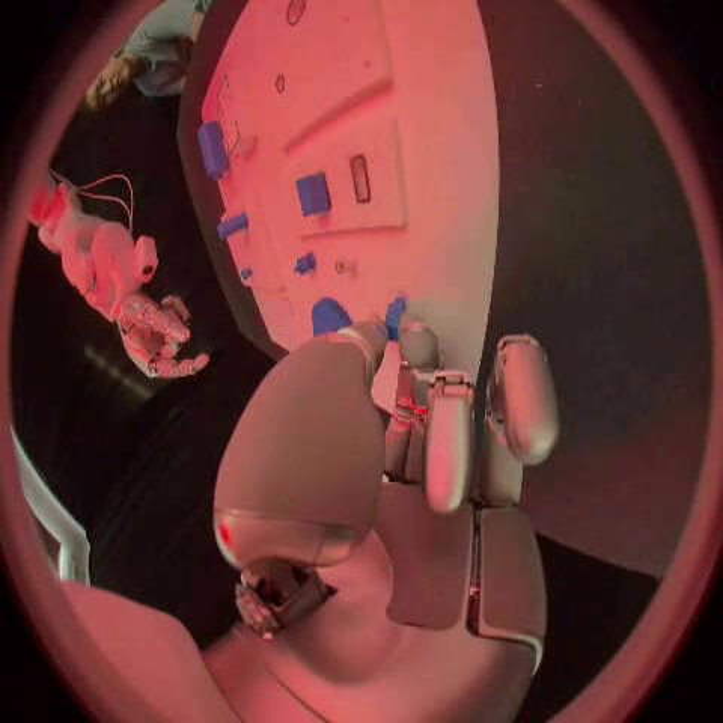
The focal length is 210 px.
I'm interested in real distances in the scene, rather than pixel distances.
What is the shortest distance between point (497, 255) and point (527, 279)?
0.76 inches

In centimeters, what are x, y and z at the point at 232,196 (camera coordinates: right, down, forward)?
(-18.4, -18.3, 21.2)

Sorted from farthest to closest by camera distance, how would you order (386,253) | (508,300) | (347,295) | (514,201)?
(347,295), (386,253), (508,300), (514,201)

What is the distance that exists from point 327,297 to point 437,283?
0.114 meters

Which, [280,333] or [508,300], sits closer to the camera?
[508,300]

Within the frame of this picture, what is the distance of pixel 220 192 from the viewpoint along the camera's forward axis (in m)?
0.233

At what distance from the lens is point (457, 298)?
4.56 inches

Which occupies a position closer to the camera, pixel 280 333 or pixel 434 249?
pixel 434 249

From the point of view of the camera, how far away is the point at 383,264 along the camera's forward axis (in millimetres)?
138

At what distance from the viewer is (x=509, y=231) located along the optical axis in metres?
0.078

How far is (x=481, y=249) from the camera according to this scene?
92mm

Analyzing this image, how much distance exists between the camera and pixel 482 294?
0.341 ft

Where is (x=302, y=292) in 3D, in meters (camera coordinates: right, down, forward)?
(-0.074, -0.064, 0.226)

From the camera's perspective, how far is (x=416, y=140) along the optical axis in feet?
0.267

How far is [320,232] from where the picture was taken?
0.500ft

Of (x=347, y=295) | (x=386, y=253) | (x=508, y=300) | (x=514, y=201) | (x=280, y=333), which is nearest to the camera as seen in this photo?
(x=514, y=201)

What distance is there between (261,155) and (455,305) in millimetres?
211

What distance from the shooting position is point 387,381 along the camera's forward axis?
0.676ft

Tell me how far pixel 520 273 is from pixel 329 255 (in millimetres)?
144

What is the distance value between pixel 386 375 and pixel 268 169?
203 mm

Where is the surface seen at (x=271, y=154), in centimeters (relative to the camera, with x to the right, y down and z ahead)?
(-8.6, -15.2, 13.8)

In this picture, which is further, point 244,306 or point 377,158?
point 244,306
